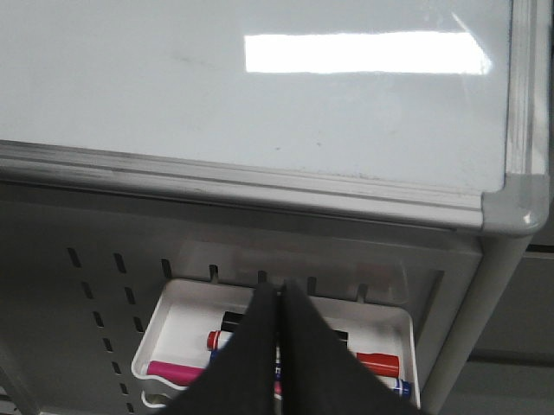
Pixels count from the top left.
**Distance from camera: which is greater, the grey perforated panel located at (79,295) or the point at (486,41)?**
The grey perforated panel located at (79,295) is further away.

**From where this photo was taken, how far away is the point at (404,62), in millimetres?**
The camera is 229 mm from the point at (404,62).

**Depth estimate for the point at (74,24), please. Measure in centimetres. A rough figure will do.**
25 cm.

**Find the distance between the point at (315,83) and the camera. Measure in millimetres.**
Close to 231 mm.

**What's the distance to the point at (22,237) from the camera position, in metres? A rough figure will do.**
0.34 m from the camera.

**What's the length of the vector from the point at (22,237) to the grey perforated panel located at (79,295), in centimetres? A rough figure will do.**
approx 8 cm

